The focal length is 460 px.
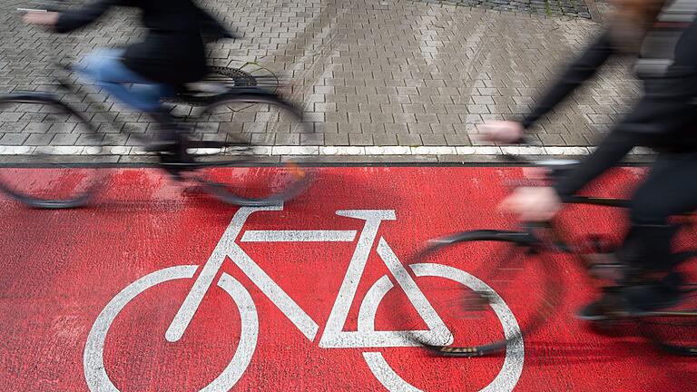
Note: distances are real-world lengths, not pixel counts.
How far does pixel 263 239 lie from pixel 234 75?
295 centimetres

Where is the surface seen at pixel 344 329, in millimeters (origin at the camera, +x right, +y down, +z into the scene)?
(-29, 934, 3201)

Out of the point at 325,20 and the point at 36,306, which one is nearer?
the point at 36,306

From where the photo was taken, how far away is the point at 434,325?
3219mm

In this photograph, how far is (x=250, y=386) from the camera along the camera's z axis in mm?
2875

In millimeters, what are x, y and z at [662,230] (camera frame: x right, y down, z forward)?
(1696, 189, 2480)

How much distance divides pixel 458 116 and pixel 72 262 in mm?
4274

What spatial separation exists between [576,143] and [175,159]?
4246 mm

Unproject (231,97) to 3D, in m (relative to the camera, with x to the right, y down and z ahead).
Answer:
(-0.94, -0.79, 3.69)

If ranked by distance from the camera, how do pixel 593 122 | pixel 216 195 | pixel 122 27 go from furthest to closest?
pixel 122 27, pixel 593 122, pixel 216 195

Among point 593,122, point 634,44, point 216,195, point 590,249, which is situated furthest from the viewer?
point 593,122

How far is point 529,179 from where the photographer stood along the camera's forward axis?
4582 millimetres

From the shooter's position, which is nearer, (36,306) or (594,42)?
(594,42)

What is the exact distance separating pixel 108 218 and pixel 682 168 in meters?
4.19

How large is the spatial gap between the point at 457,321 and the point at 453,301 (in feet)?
0.47

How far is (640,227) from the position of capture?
2496 millimetres

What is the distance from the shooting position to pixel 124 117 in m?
5.29

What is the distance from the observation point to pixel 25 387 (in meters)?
2.84

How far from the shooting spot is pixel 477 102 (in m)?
5.80

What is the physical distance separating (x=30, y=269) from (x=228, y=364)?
1871mm

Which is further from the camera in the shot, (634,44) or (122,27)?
(122,27)

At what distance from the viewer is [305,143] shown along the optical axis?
496cm

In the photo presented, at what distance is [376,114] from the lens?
5.52 m
